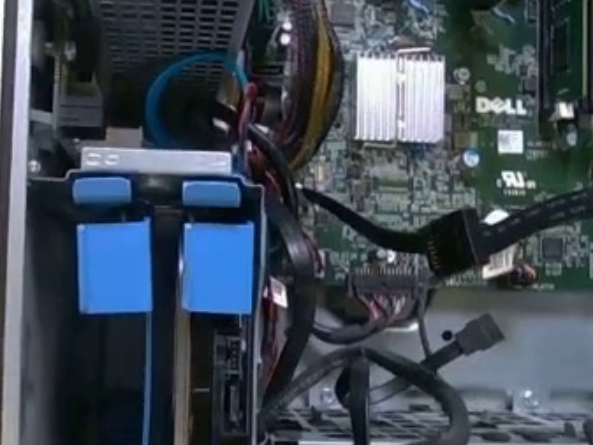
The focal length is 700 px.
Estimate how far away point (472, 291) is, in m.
0.35
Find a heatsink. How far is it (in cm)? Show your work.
Pixel: (402, 97)
Edge pixels: (354, 99), (444, 99)
Size in pixels = 444 - 354 = 90 px
Real size ≈ 4.3 cm
Depth = focal length · real size / size in pixels = 700 · 4.3 / 90 = 33.4 cm
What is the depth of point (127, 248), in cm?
20.1
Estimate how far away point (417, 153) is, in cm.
34.3
